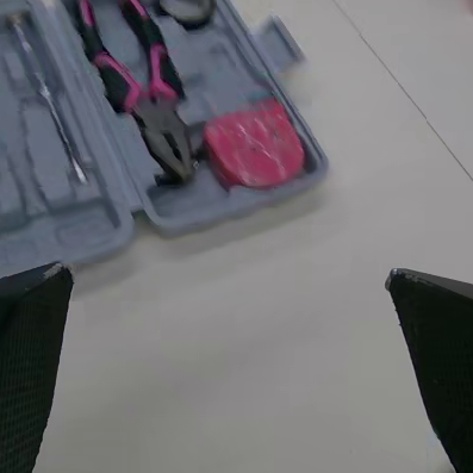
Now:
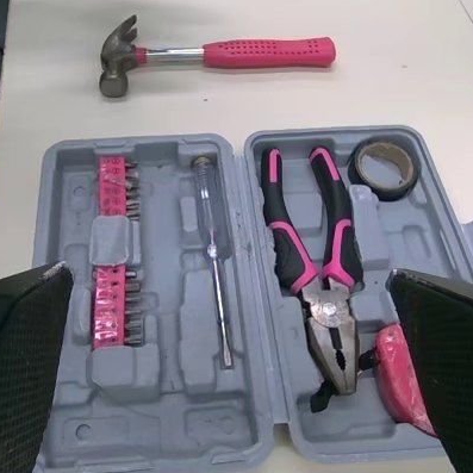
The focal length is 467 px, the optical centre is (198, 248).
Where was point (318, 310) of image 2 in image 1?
[150, 121]
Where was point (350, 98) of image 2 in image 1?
out of view
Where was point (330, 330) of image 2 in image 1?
[164, 134]
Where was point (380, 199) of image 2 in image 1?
[186, 28]
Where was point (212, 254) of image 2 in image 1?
[45, 95]
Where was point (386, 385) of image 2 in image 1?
[217, 162]
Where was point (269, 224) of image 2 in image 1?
[93, 61]
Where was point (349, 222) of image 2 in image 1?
[162, 48]
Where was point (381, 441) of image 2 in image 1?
[221, 202]
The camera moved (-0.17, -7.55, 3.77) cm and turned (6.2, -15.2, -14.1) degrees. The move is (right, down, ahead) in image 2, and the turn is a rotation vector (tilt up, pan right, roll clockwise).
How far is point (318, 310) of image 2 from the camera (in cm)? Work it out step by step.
Match in image 1: (150, 121)
Lens distortion: small
Without the rotation = (150, 121) rotated by (-6.2, 15.2, 14.1) degrees = (299, 180)
Disparity in y = 180 - 310 = -130 px
Pixels from centre = 180 - 248 = -68 px
Depth = (focal length · move down - pixels from centre · move ahead) / disparity = (467 · (-7.55) - (-68) · 3.77) / (-130) = (-3525.85 - (-256.36)) / (-130) = -3269.49 / (-130) = 25.1 cm
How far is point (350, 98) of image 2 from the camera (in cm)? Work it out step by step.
Match in image 1: out of view, so can't triangulate
Estimated depth ≈ 34.7 cm
